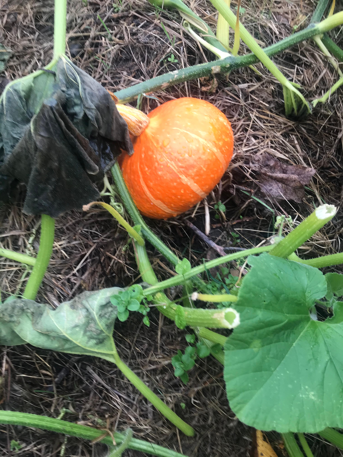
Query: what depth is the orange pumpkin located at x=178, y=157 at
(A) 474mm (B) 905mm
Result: A
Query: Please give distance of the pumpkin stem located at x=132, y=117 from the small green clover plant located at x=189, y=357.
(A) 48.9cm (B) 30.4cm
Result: B
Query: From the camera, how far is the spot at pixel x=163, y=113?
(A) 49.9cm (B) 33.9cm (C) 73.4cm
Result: A
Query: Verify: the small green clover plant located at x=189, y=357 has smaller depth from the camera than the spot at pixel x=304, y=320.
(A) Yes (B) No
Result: B
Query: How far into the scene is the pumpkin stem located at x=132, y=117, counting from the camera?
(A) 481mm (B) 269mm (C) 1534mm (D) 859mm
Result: A
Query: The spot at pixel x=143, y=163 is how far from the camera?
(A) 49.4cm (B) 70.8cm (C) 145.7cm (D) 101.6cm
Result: A
